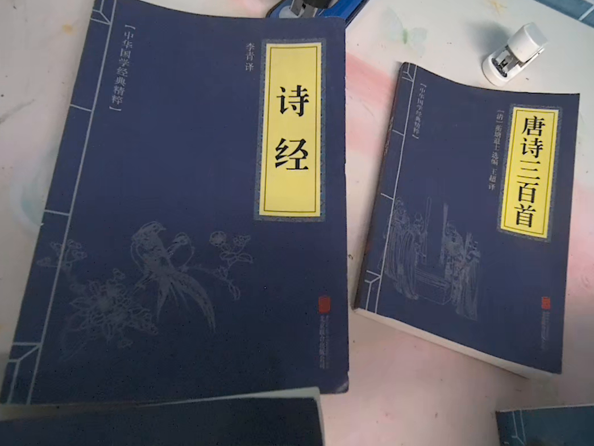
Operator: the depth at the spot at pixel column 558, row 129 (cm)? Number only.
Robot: 24.6
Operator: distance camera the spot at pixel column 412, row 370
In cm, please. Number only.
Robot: 20.2
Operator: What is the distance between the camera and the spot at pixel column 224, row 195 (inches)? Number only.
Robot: 7.4
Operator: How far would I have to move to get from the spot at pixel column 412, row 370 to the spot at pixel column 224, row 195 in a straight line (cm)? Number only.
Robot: 13.2
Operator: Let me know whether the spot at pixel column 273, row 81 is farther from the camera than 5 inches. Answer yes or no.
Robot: yes
